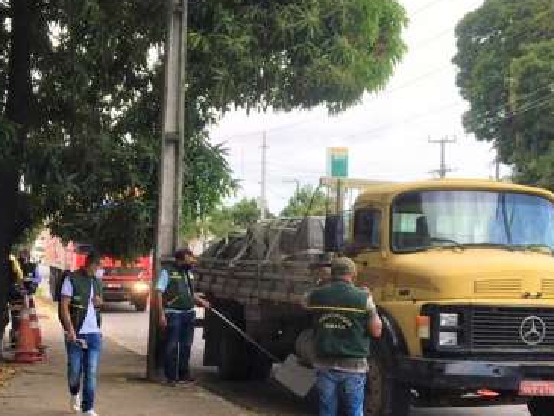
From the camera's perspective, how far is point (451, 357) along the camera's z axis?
7.97 metres

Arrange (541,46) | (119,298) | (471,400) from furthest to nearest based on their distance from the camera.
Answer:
(541,46)
(119,298)
(471,400)

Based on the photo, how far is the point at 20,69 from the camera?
491 inches

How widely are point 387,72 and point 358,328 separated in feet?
24.1

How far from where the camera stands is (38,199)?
42.9ft

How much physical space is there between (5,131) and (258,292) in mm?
3727

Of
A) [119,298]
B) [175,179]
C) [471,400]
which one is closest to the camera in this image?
[471,400]

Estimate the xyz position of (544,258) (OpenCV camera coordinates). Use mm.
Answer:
(2488, 474, 8610)

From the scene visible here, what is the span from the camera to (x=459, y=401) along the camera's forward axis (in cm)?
839

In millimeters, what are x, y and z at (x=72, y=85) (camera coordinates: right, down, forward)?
(-2829, -1687, 12851)

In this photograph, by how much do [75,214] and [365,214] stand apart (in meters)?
5.42

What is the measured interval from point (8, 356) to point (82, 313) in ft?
17.8

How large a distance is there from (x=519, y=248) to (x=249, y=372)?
499cm

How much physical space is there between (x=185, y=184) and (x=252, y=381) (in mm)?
2964

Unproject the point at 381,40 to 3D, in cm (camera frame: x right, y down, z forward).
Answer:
(155, -248, 1369)

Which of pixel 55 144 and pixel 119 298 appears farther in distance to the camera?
pixel 119 298

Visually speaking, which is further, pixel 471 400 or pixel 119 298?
pixel 119 298

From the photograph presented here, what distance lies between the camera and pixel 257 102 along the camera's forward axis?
1312 cm

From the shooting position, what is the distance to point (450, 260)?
27.3 ft

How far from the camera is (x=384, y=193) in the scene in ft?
30.2

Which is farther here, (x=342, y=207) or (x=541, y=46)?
(x=541, y=46)

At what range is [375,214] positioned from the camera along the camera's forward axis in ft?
30.1

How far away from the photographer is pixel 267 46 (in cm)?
1271
